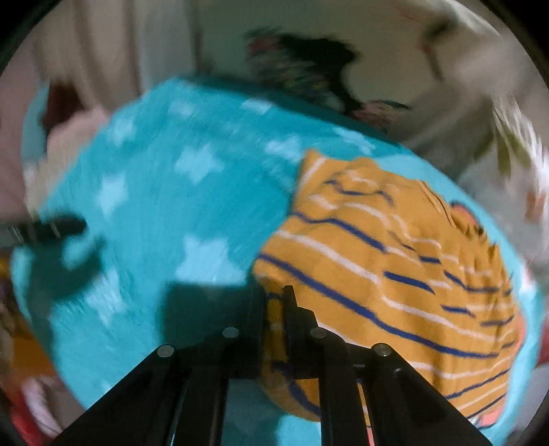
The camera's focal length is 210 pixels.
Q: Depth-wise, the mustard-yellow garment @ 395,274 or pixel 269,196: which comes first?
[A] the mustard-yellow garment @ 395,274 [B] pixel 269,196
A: [A]
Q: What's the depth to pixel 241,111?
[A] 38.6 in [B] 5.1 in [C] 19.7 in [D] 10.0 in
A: [D]
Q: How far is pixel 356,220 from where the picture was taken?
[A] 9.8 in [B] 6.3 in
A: [B]
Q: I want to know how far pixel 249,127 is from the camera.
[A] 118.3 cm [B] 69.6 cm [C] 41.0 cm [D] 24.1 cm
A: [D]
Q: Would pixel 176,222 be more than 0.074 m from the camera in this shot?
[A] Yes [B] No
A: [A]
